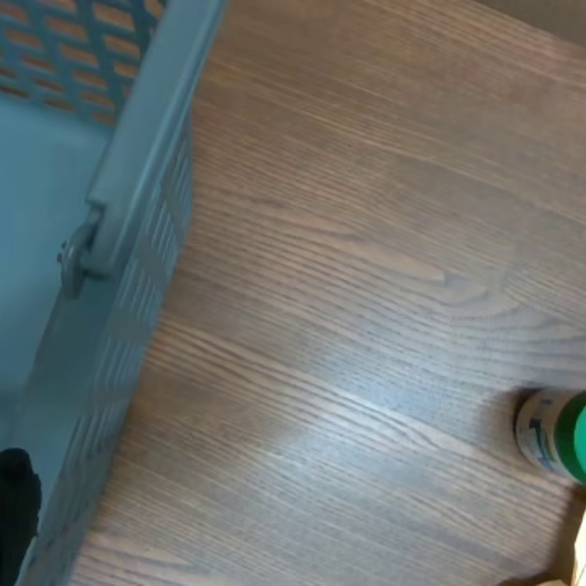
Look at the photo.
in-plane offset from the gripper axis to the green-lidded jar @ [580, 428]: Right 6 in, down 5 in.
